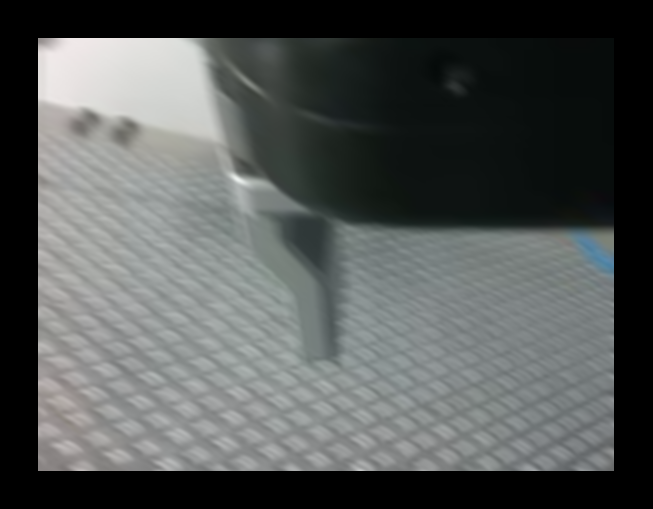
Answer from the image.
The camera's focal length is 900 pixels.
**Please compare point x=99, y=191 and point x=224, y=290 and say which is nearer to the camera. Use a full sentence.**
Looking at point x=99, y=191 and point x=224, y=290, the camera sits closer to point x=224, y=290.

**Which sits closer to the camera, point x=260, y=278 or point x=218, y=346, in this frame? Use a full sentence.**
Comparing how far point x=260, y=278 and point x=218, y=346 are from the camera, the nearer is point x=218, y=346.

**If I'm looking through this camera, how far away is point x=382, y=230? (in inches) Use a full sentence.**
Point x=382, y=230 sits 25.8 in from the camera.

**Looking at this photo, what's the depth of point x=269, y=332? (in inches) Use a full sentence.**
Point x=269, y=332 sits 19.3 in from the camera.

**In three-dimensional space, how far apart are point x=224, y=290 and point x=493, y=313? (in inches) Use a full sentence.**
From point x=224, y=290 to point x=493, y=313 it is 6.6 in.

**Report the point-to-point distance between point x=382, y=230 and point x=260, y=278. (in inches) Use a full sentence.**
The real-world distance between point x=382, y=230 and point x=260, y=278 is approximately 5.4 in.

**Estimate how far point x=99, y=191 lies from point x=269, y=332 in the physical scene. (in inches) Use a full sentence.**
The vector from point x=269, y=332 to point x=99, y=191 has a length of 7.5 in.

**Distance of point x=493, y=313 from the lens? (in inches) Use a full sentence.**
From the viewpoint of this photo, point x=493, y=313 is 22.2 in away.

